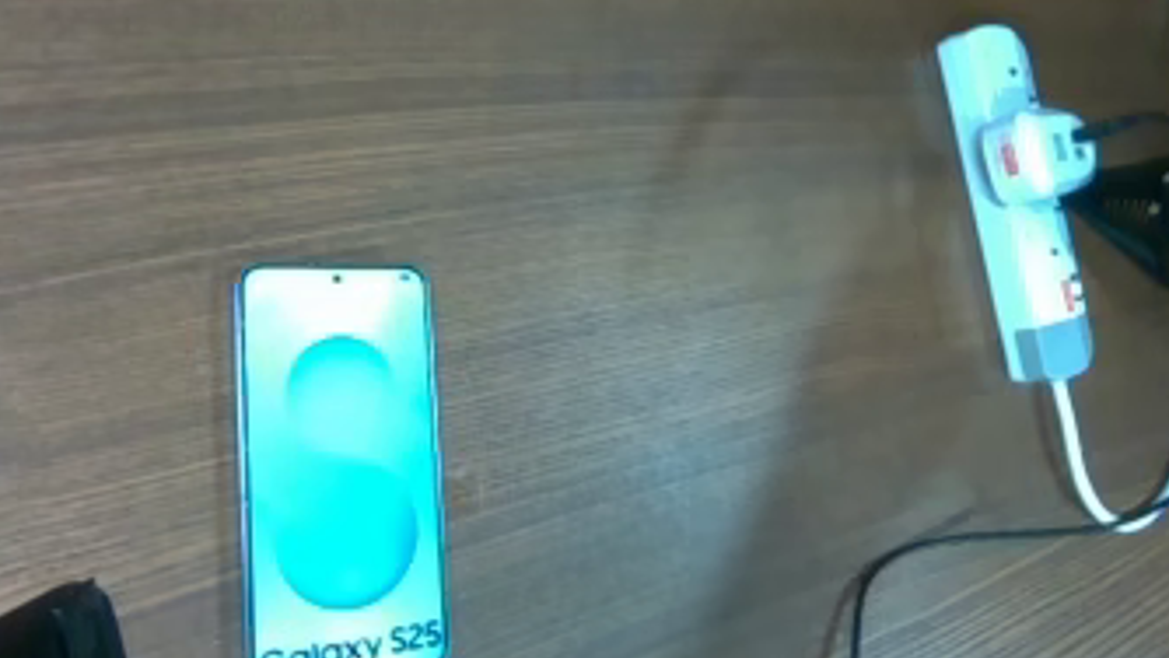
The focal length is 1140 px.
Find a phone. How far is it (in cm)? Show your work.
Position in the image: (344, 537)
Edge pixels: (243, 485), (439, 477)
Size in pixels = sqrt((439 - 243)^2 + (485 - 477)^2) = 196 px
True size: about 6.7 cm
Distance from the camera = focal length * true size / size in pixels = 1140 * 6.7 / 196 = 39.0 cm
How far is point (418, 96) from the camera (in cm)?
44.7
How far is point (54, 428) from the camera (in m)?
0.350
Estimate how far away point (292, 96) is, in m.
0.416
